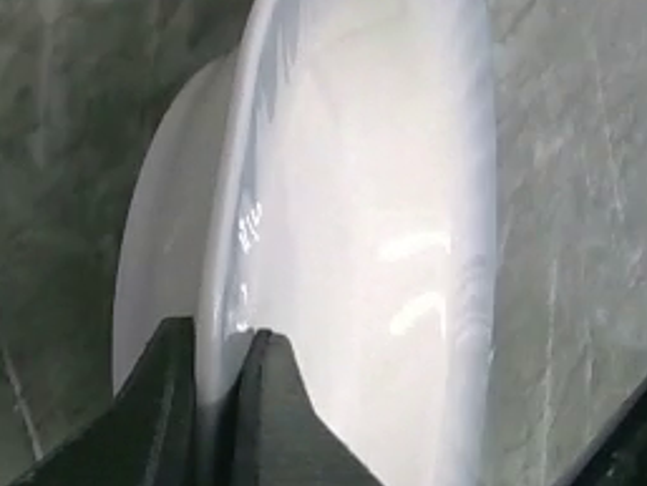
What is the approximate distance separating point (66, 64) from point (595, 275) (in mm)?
270

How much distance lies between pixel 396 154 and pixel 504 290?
10.9cm

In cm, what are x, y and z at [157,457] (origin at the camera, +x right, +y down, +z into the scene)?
(-1.6, 2.0, 9.2)

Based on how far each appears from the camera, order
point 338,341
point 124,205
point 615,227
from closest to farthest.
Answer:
1. point 124,205
2. point 338,341
3. point 615,227

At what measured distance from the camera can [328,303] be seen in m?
0.25

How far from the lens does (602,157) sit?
1.356 feet

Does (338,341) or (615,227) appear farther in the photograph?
(615,227)

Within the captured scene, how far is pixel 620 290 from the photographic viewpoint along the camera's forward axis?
0.43 meters

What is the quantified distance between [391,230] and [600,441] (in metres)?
0.21

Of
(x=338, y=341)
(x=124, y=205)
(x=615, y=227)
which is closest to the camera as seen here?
(x=124, y=205)

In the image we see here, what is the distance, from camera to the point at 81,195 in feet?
0.71

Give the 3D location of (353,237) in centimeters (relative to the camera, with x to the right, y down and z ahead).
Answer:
(0.8, -0.1, 26.3)

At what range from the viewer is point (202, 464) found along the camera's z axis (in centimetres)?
9.1

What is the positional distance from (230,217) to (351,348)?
14.3 cm

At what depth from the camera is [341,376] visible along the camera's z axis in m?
0.26

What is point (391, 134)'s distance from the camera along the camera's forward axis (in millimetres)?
267

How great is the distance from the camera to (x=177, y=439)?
97mm

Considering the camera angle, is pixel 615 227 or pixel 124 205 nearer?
pixel 124 205

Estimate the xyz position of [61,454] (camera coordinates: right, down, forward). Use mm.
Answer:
(-25, 20, 93)

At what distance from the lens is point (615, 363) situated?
43.6 centimetres

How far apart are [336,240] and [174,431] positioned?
159 mm

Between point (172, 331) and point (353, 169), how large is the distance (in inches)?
5.09

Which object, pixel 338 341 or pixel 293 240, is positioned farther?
pixel 338 341
